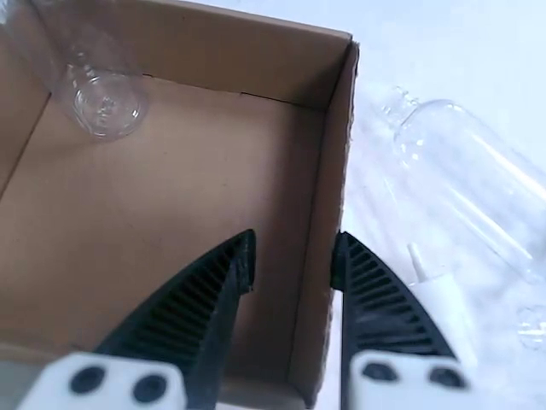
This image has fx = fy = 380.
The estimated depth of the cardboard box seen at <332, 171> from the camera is 17 centimetres.
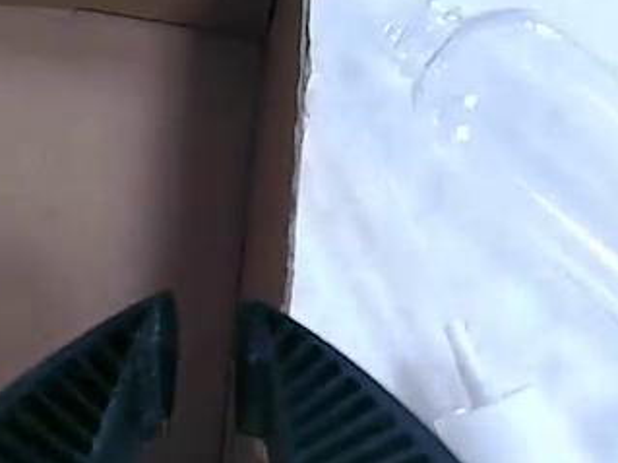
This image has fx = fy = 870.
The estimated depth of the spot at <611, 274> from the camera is 22 centimetres.
